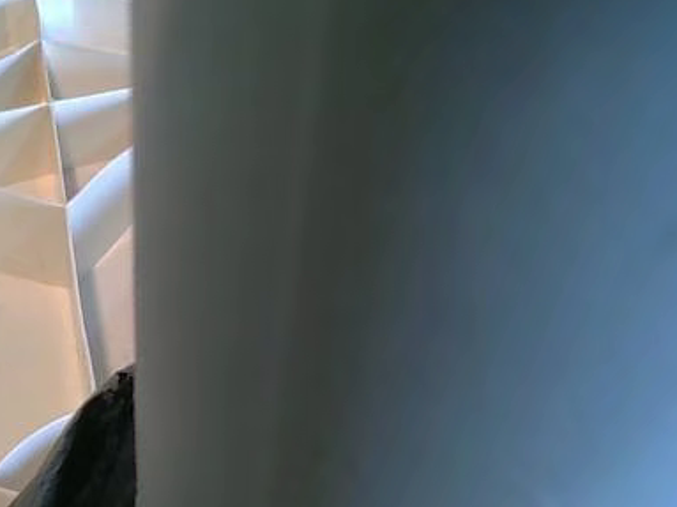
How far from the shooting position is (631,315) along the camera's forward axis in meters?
0.047

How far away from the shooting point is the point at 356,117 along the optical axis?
43 mm

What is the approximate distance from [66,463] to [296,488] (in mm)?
25

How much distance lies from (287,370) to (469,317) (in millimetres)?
13

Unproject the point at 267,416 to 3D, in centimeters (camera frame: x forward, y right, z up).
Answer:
(5.1, -0.5, -1.2)

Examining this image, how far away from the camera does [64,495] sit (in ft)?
0.203

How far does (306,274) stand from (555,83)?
0.018 metres

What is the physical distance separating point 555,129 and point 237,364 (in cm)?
2.6

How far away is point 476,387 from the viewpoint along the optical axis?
48mm

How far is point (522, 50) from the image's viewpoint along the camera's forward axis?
0.137ft

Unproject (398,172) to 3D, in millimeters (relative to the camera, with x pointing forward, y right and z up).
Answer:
(44, 3, 5)

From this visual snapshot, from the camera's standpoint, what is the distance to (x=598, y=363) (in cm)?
4.7

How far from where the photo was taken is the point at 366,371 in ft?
0.160

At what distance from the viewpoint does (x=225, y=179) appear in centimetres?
4.7

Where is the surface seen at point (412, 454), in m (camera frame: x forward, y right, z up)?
(0.050, 0.005, -0.014)

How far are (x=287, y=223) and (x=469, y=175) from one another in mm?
11

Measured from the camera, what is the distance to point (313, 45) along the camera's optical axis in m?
0.043
